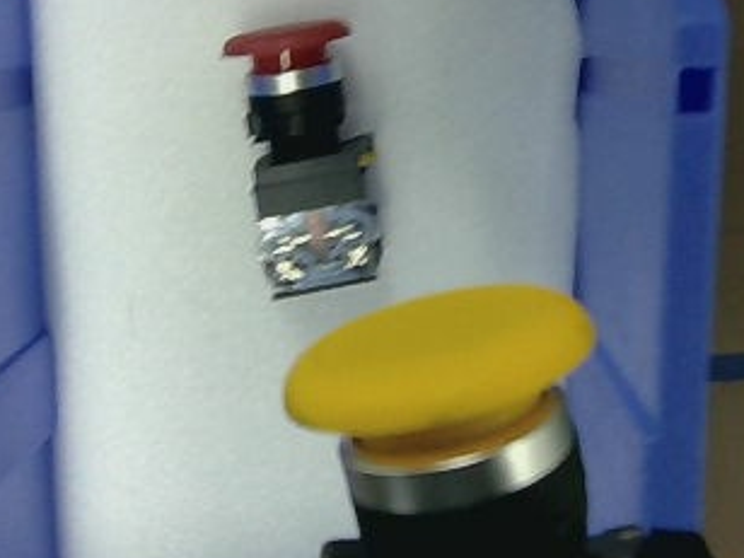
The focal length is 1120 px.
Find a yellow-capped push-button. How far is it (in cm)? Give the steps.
Pixel: (465, 361)
Endpoints: (286, 388), (592, 344)
Span in pixels = √((592 − 286)² + (388 − 344)²) = 309 px
Real span ≈ 4.1 cm
Distance = focal length × real span ÷ span in pixels = 1120 × 4.1 ÷ 309 = 14.9 cm
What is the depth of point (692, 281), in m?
0.258
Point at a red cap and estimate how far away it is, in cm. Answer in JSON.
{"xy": [286, 47], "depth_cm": 31.7}
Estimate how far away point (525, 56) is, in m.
0.355
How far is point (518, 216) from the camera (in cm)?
36.4
